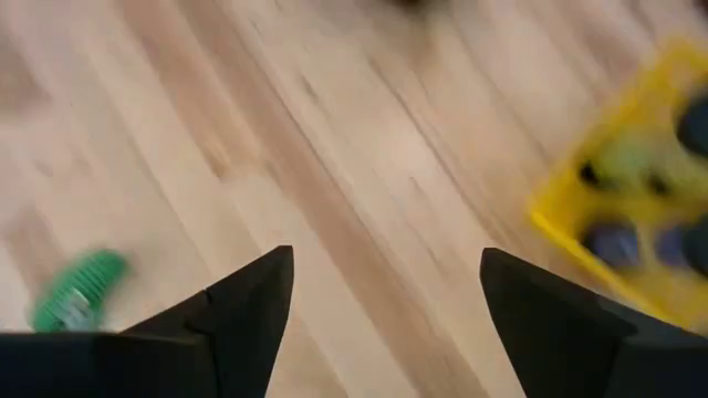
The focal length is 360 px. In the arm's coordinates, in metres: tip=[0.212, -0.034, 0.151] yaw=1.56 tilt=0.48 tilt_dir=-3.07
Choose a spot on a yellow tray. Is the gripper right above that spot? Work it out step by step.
Yellow tray: pixel (665, 291)
Spot straight below the gripper: (378, 251)
Gap right in the picture ~ 0.207 m
Gap up in the picture ~ -0.029 m
Picture right, in the arm's axes = (cos(yaw), sin(yaw)) = (cos(1.56), sin(1.56)) = (0.011, 1.000)
Picture up, in the arm's axes = (-sin(yaw), cos(yaw)) = (-1.000, 0.011)
Move = gap right * picture right + gap up * picture up = 0.207 * (0.011, 1.000) + (-0.029) * (-1.000, 0.011) = (0.031, 0.207) m
Target = tip + move = (0.212, -0.034) + (0.031, 0.207) = (0.243, 0.173) m
Distance to move = sqrt(0.031**2 + 0.207**2) = 0.209 m
Lined up (within 0.02 m)? 0.209 >= 0.02, so no
